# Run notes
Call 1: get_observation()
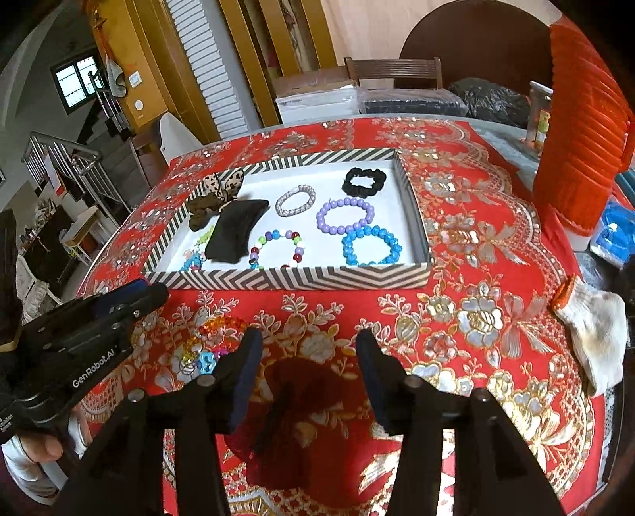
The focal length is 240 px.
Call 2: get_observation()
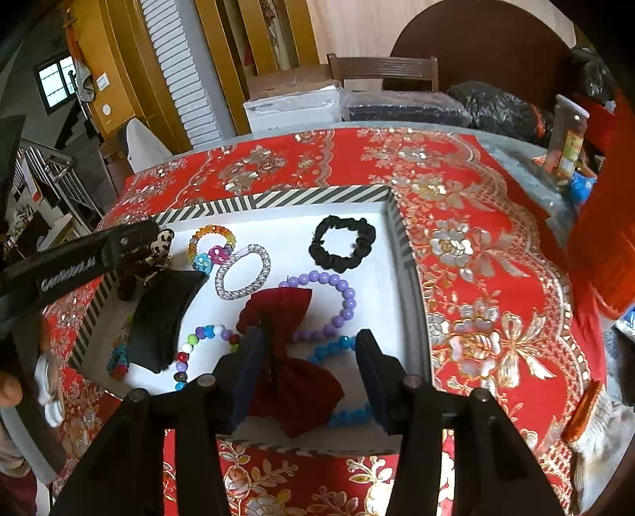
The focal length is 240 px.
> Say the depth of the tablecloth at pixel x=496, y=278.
17.7 centimeters
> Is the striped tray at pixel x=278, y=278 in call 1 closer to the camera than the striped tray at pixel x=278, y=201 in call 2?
yes
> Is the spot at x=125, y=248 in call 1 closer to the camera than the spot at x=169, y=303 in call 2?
no
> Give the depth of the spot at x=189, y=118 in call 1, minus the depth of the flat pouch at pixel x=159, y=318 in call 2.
81.5 centimeters
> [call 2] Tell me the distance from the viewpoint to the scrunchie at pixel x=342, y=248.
22.7 centimeters
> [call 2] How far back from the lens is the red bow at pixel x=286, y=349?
17.3 centimeters
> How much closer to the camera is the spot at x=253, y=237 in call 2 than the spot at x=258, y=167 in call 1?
11.2 centimeters
